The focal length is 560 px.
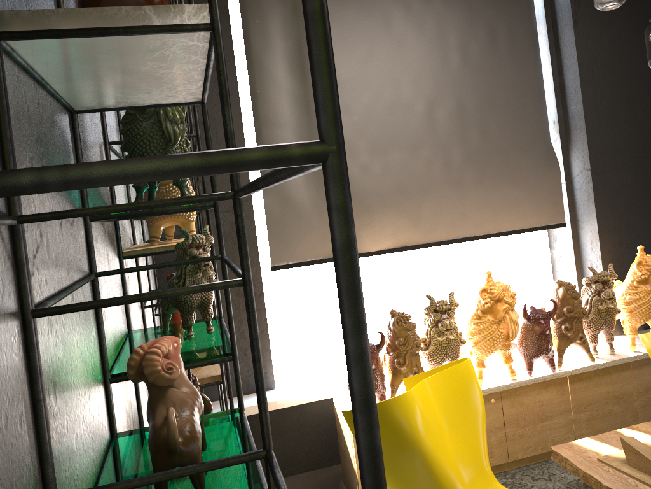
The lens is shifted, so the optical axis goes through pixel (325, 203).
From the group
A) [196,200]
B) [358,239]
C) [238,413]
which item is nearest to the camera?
[196,200]

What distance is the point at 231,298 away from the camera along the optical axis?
3501 millimetres

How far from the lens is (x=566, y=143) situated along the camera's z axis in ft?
13.5

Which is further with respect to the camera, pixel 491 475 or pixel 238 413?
pixel 491 475

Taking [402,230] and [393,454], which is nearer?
[393,454]

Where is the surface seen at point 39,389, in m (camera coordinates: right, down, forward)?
(-0.34, 0.22, 0.66)

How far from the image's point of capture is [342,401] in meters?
3.28

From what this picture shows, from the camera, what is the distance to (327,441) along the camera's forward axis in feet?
11.9

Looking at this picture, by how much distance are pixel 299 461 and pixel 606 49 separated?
137 inches

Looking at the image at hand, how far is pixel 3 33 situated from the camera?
0.67 meters

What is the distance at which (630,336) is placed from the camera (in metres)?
3.53

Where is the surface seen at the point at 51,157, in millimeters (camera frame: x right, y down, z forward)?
(-447, -75, 916)

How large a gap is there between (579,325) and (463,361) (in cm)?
106

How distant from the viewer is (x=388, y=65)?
3.79m

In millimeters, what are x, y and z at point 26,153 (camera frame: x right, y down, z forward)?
(-409, -68, 768)

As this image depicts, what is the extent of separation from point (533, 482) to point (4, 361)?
3.25 meters

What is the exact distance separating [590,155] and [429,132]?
45.0 inches

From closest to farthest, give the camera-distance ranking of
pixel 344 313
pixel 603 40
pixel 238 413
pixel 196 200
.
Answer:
pixel 344 313
pixel 196 200
pixel 238 413
pixel 603 40

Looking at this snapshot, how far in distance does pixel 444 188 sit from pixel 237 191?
332 centimetres

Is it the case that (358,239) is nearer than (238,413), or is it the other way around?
(238,413)

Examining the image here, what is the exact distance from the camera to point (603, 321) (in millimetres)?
3449

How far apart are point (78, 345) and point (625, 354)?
347 centimetres

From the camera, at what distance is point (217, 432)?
1.08 meters
